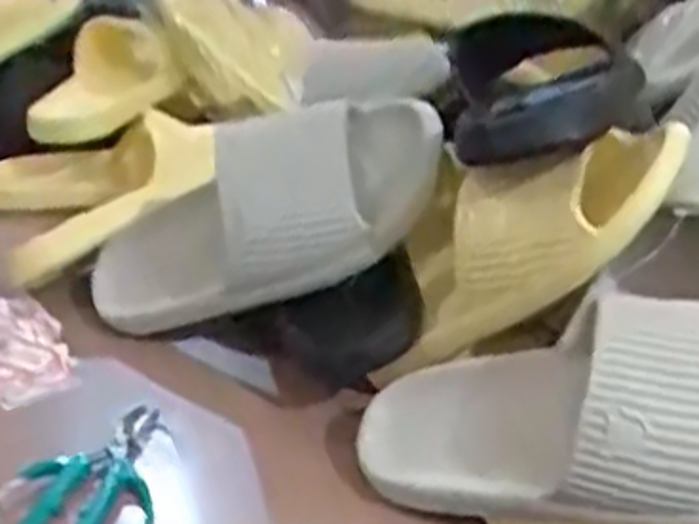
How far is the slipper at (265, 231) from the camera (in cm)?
77.6
